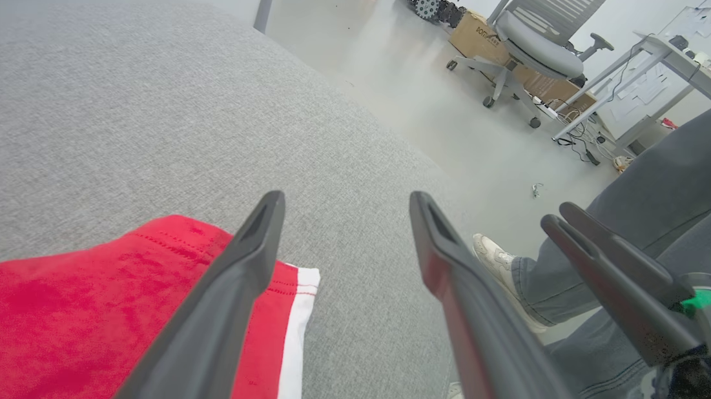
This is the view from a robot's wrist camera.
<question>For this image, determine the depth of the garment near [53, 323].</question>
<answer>0.11 m</answer>
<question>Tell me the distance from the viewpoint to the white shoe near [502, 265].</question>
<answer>0.85 m</answer>
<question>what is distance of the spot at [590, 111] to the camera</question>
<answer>1.97 m</answer>
